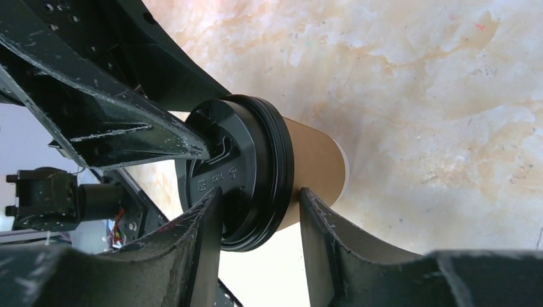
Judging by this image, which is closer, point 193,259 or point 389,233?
point 193,259

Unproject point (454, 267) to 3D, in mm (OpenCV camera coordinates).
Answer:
(22, 13, 33)

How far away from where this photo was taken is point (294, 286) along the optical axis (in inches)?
9.37

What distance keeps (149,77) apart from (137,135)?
4.8 centimetres

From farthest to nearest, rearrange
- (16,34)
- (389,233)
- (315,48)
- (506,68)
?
(315,48)
(389,233)
(506,68)
(16,34)

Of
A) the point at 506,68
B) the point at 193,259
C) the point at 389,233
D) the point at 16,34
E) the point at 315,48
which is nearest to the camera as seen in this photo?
the point at 193,259

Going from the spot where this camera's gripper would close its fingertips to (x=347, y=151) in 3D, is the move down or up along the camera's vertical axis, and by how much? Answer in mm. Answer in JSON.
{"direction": "up", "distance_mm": 24}

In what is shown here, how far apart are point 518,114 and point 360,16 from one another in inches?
4.81

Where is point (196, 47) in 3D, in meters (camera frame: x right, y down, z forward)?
(-0.098, -0.141, 0.360)

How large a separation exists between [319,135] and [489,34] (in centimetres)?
11.2

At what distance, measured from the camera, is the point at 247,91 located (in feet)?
0.951

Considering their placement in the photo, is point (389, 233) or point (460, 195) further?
point (389, 233)

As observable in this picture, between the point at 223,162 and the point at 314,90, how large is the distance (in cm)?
12.1

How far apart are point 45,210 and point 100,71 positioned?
1.131 feet

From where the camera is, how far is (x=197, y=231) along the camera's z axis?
89 millimetres

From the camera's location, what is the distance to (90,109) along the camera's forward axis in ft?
0.517

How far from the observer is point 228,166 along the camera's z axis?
0.144 metres

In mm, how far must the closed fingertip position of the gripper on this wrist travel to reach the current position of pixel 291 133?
36

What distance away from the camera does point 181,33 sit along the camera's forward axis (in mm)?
389

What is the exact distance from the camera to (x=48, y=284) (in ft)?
0.101

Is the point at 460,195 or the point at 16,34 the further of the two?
the point at 460,195

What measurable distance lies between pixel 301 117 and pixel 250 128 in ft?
0.377

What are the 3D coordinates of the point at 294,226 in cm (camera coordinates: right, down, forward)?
(2.0, 6.2, 24.2)

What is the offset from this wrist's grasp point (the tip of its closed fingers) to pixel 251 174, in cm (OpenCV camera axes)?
(-0.5, -1.2, -1.9)

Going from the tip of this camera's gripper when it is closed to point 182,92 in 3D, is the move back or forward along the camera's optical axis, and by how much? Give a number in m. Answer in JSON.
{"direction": "forward", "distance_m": 0.040}

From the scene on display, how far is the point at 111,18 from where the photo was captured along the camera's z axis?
16.7 cm

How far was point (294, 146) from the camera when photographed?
14.5cm
